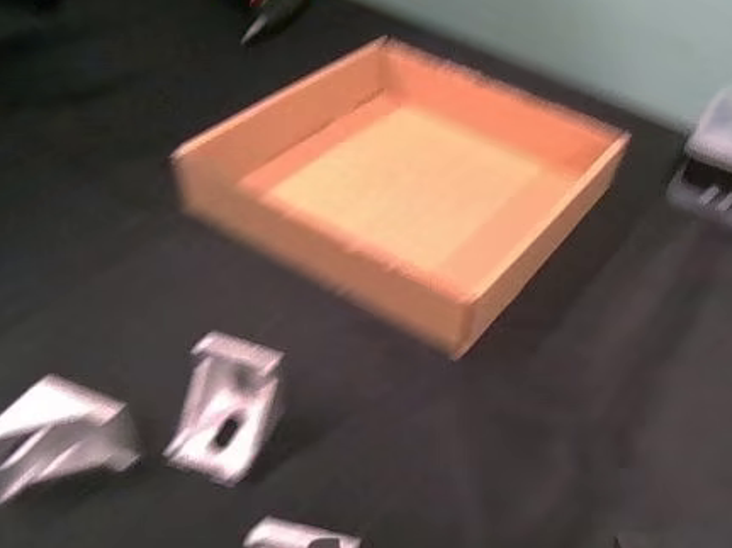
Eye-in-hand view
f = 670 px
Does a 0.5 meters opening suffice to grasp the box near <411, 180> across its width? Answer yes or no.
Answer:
Yes.
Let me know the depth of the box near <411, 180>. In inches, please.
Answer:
17.7 inches from the camera.
